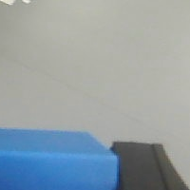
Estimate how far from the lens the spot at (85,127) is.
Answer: 136.2 cm
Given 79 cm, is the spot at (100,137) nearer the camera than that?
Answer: No
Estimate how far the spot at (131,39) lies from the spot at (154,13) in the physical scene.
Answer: 18.3 cm
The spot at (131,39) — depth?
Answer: 164.9 cm
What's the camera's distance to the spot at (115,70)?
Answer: 153.5 cm
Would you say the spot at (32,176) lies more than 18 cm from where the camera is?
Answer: No
